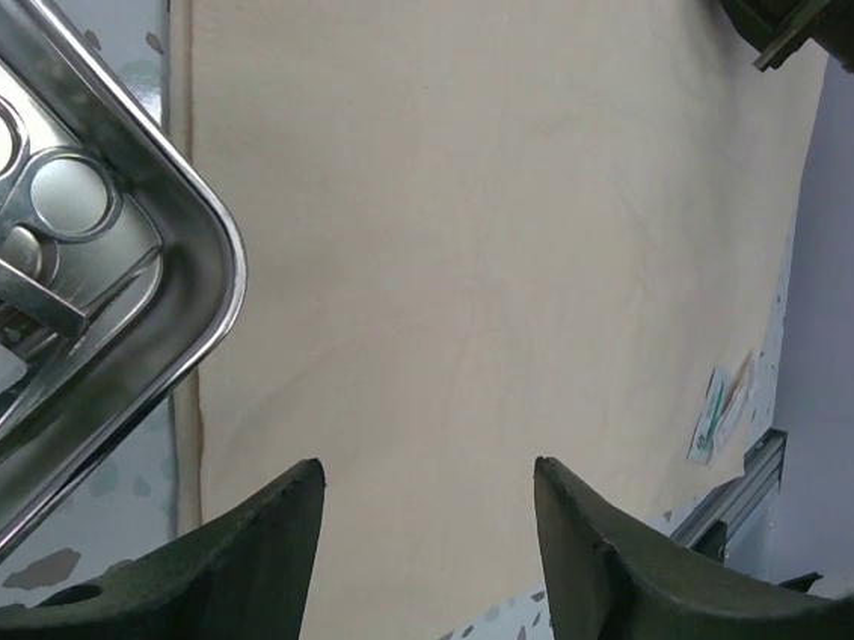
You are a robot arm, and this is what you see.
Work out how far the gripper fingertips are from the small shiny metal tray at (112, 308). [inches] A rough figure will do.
~5 in
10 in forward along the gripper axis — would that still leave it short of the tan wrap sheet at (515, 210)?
no
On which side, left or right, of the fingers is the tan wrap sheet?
right
